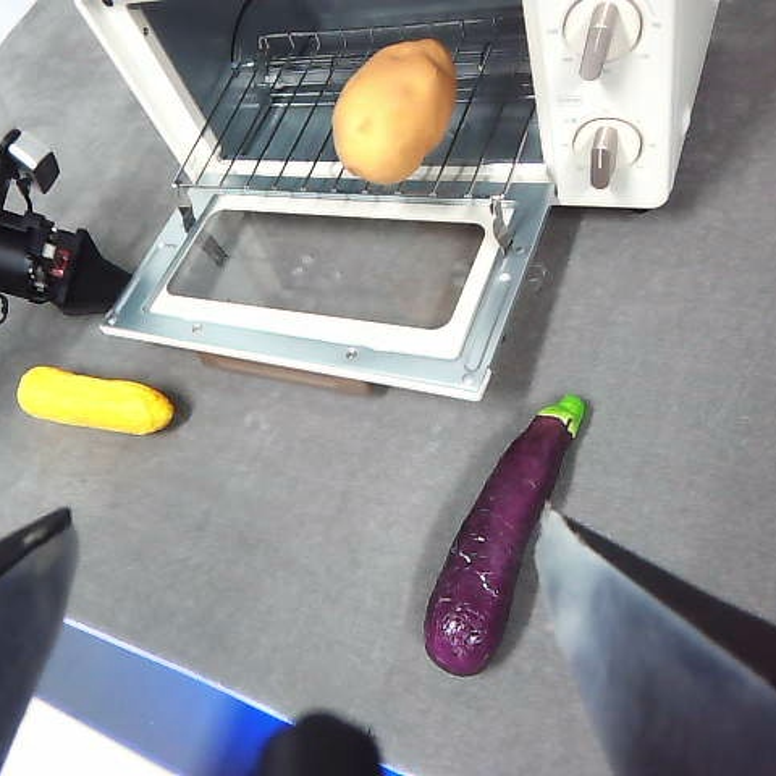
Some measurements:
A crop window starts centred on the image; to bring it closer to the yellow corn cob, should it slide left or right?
left
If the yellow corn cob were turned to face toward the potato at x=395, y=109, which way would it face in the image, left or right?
right
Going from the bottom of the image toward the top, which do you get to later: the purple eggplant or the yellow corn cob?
the yellow corn cob
